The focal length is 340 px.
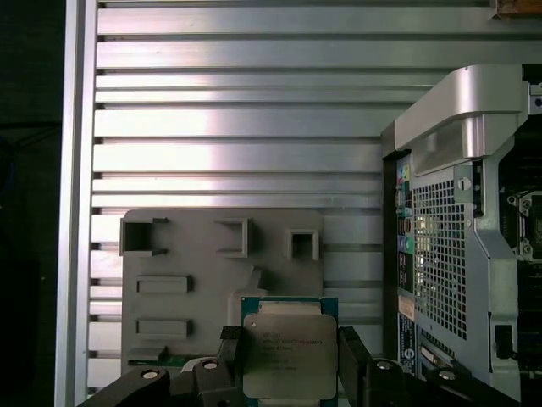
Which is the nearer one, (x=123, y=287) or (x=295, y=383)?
(x=295, y=383)

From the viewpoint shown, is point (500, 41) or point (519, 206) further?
point (500, 41)

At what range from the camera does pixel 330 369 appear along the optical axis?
5.85 inches

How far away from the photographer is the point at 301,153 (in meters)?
0.38

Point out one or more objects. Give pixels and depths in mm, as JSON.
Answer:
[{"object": "cpu", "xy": [288, 356], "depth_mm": 150}]

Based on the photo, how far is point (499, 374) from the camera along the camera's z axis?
0.20 meters

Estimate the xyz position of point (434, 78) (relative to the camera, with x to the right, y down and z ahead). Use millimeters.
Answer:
(187, -145, 375)

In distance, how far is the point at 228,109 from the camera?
37.9 cm

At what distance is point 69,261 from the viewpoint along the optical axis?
14.76 inches

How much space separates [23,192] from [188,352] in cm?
120.8

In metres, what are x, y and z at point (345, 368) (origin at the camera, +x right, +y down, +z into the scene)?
(0.031, 0.065, 0.135)

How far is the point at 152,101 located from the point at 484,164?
333 millimetres

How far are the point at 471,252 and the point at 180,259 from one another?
0.27 meters

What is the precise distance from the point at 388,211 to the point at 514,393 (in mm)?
190

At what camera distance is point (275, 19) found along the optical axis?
0.38 meters

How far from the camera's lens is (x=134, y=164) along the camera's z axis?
0.38 metres

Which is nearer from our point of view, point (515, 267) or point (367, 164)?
point (515, 267)

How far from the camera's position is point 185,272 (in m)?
0.37
